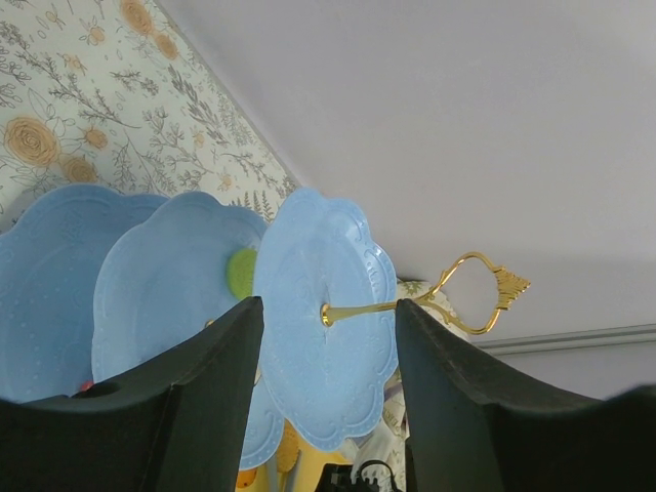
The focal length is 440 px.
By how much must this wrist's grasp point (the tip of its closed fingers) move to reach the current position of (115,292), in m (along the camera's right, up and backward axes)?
(-0.124, -0.007, -0.107)

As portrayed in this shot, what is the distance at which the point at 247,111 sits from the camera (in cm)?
62.1

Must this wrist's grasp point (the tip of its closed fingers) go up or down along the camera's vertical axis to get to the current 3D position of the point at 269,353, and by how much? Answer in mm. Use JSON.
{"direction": "down", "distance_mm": 35}

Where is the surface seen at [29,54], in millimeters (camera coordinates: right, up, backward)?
(-241, 154, -357)

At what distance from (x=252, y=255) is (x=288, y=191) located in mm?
301

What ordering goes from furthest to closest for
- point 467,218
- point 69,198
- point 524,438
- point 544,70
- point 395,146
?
point 467,218 → point 395,146 → point 544,70 → point 69,198 → point 524,438

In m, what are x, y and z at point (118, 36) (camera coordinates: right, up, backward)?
(-0.208, 0.208, -0.440)

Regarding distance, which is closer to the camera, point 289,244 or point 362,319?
point 289,244

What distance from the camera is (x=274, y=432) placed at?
0.34 meters

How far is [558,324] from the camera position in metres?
0.92

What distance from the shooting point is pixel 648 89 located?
0.50 m

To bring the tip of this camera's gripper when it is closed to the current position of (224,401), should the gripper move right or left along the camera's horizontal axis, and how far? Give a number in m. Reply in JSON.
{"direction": "left", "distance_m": 0.023}

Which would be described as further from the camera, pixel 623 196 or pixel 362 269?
pixel 623 196

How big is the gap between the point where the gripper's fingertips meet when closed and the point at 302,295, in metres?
0.11

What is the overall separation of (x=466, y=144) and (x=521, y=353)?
589mm

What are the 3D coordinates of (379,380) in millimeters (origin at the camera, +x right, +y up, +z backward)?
(36, -94, -306)

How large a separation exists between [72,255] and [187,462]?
1.073 feet

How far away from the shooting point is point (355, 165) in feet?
2.17

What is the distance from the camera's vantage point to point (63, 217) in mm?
340

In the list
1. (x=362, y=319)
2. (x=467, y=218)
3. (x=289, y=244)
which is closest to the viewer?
(x=289, y=244)

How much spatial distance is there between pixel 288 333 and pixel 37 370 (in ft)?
0.64

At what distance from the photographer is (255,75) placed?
0.57 metres

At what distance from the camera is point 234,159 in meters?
0.56

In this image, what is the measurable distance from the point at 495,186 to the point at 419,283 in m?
0.27

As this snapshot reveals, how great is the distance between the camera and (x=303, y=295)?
0.858ft

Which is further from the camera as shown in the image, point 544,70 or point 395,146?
point 395,146

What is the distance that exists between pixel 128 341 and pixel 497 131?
0.51m
